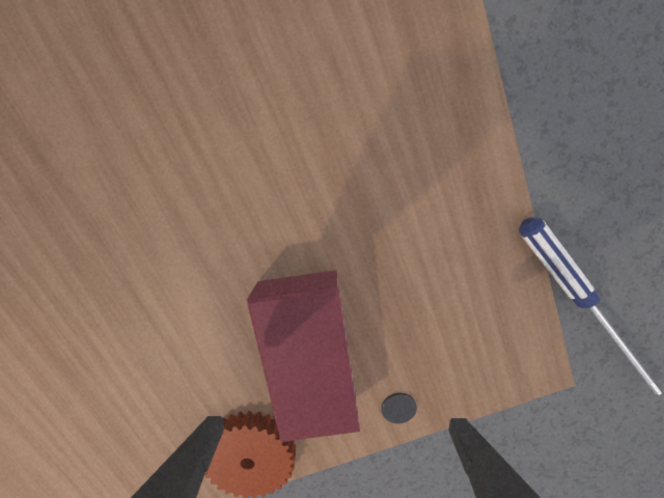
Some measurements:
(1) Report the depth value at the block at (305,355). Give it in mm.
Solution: Depth: 140 millimeters.
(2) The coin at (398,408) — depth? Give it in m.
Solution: That's 0.176 meters.
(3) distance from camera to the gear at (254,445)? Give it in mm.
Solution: Somewhere near 171 millimeters.
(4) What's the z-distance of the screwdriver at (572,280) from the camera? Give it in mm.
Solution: I'd estimate 147 millimeters.
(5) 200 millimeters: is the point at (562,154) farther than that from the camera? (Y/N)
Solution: N
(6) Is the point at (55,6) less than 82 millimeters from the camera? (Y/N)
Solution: N
